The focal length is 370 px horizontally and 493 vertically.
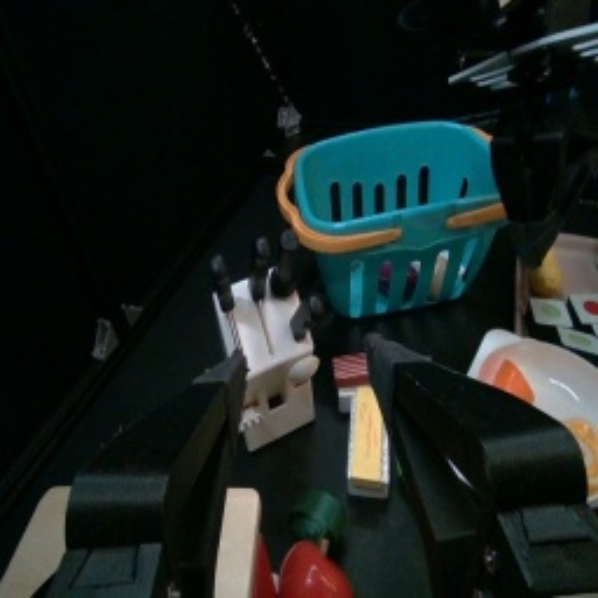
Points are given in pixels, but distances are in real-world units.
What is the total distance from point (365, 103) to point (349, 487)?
25.58 inches

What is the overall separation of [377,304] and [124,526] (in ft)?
1.30

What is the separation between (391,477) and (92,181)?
0.40 metres

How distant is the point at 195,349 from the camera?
455mm

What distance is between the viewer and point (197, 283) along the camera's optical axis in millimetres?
535

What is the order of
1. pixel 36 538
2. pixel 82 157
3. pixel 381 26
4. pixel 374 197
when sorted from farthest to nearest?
1. pixel 381 26
2. pixel 374 197
3. pixel 82 157
4. pixel 36 538

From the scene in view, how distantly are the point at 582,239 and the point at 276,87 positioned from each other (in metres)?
0.60

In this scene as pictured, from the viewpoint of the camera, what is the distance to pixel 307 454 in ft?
1.15

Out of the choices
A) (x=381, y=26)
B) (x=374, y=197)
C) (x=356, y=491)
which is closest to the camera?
(x=356, y=491)

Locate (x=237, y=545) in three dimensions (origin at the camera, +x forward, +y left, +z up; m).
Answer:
(0.194, 0.034, -0.097)

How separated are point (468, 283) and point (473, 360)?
0.08m

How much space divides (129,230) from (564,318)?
1.709ft

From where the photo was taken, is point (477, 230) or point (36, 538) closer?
point (36, 538)

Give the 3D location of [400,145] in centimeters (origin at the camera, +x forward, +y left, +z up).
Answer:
(49.0, -13.5, 15.7)

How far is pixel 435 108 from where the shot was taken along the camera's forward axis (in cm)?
73.2

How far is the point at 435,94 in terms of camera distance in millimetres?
719

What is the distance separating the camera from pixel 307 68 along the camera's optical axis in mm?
793

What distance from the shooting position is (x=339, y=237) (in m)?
0.35

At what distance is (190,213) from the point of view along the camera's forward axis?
582 millimetres

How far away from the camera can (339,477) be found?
33.1 centimetres

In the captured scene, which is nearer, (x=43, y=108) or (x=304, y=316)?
(x=304, y=316)

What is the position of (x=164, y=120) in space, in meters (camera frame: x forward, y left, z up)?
(0.510, 0.190, 0.191)

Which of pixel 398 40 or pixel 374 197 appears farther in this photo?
pixel 398 40
